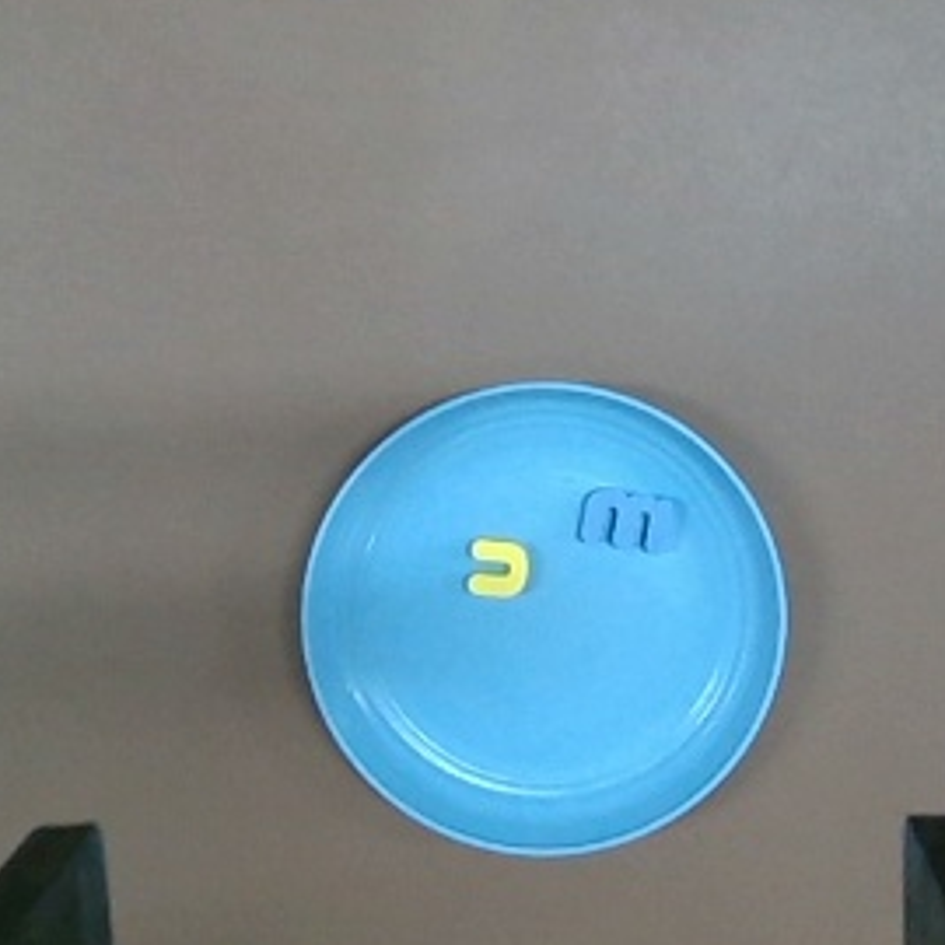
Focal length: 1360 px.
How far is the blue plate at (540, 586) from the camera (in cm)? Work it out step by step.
Real span ≈ 19.8 cm
Edge pixels: (302, 617), (785, 617)
Span in the image = 785 - 302 = 483 px
Depth = focal length × real span / span in the image = 1360 × 19.8 / 483 = 55.8 cm
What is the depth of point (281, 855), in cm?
58.5
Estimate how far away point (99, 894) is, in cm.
14.9
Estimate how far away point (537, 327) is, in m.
0.569
